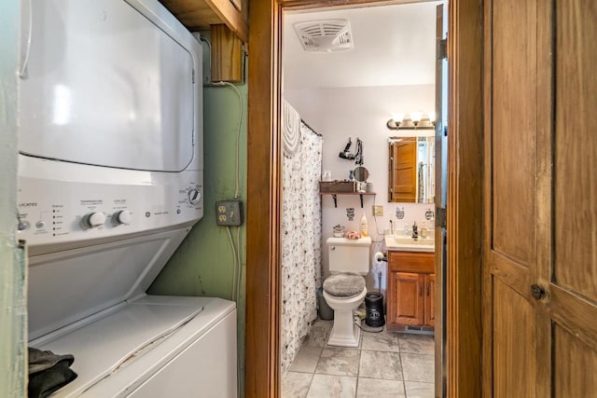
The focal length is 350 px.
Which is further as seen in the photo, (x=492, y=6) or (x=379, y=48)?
(x=379, y=48)

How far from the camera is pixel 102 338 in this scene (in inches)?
36.6

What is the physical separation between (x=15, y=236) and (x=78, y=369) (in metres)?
0.53

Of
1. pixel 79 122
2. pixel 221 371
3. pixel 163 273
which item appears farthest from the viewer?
pixel 163 273

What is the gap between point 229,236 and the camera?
1.42 metres

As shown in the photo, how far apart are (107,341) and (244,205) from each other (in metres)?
0.67

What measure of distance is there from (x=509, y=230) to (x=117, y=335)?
1152 millimetres

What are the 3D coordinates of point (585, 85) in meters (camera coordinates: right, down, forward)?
(0.52, -0.20, 0.63)

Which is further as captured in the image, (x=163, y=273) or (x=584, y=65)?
(x=163, y=273)

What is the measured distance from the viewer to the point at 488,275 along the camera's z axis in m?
1.20

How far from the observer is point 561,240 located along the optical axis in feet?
2.35

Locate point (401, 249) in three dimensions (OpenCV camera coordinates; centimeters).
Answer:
(89, 43, 300)

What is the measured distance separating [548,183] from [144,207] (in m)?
1.01

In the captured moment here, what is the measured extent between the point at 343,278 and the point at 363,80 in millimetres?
1874

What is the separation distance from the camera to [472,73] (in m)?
1.26

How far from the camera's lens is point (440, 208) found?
1498 mm

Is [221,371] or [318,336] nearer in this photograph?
[221,371]

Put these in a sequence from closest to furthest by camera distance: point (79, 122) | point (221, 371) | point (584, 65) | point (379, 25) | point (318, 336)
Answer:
point (584, 65) → point (79, 122) → point (221, 371) → point (379, 25) → point (318, 336)

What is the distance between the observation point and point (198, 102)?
1.31 metres

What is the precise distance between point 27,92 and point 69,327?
0.66 metres

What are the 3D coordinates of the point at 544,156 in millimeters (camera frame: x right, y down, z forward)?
(550, -96, 780)

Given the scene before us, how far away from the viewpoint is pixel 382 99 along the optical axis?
3.51 metres

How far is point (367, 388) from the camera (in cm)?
224
